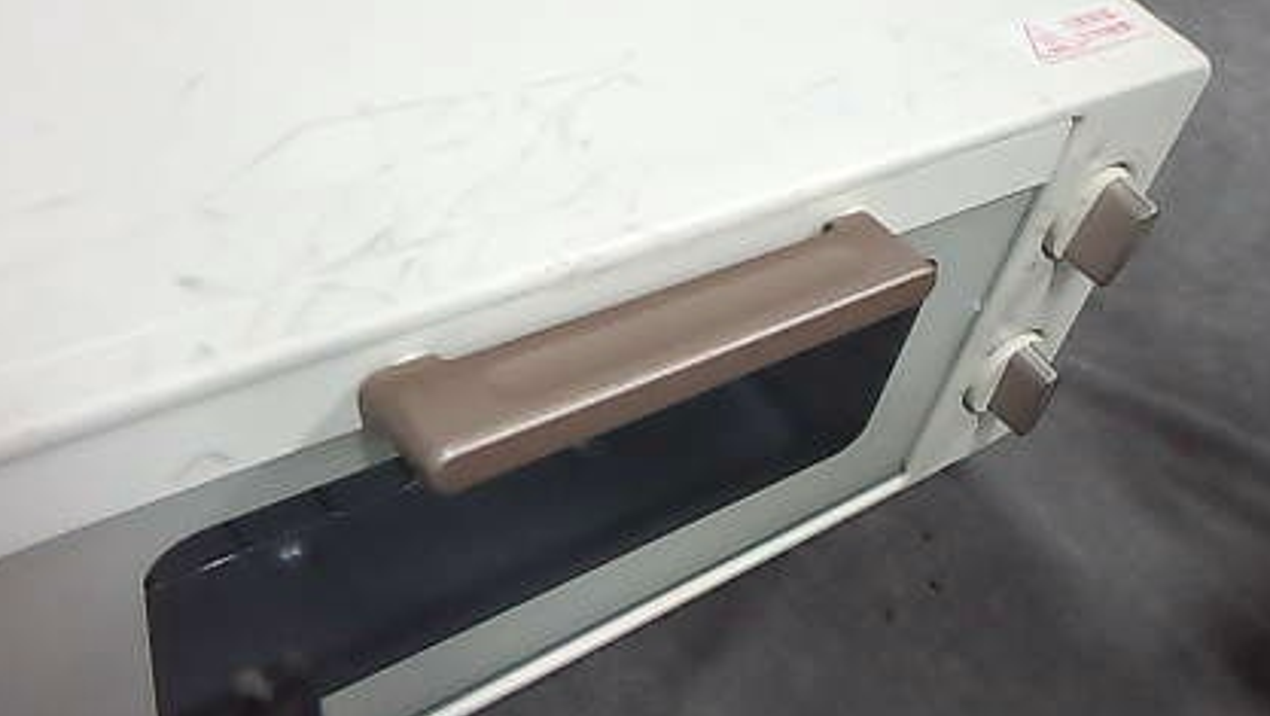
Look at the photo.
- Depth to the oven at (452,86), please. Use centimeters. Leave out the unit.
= 31.4
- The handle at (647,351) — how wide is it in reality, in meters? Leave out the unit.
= 0.025
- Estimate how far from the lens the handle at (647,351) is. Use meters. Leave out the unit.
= 0.290
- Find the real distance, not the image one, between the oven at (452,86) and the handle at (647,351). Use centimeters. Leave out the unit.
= 8.0
